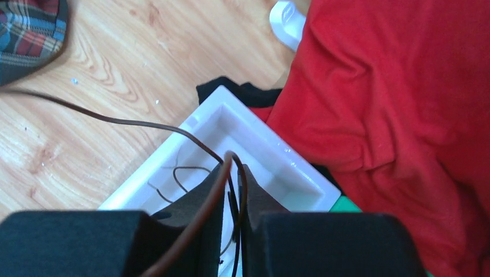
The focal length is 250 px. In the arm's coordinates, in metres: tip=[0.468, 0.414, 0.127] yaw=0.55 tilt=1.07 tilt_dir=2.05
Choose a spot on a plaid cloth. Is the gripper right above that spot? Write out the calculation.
Plaid cloth: at (33, 18)
Going straight down, the gripper lands at: (223, 176)
Error right in the image ~ -0.183 m
Error up in the image ~ 0.144 m
Image right, in the arm's axes = (cos(yaw), sin(yaw)) = (cos(0.55), sin(0.55)) = (0.853, 0.523)
Image up, in the arm's axes = (-sin(yaw), cos(yaw)) = (-0.523, 0.853)
Move = error right * image right + error up * image up = -0.183 * (0.853, 0.523) + 0.144 * (-0.523, 0.853) = (-0.231, 0.027) m
Target = tip + move = (0.468, 0.414) + (-0.231, 0.027) = (0.237, 0.441) m
Length of the move = sqrt((-0.231)**2 + 0.027**2) = 0.233 m
Lined up (within 0.02 m)? 0.233 >= 0.02, so no
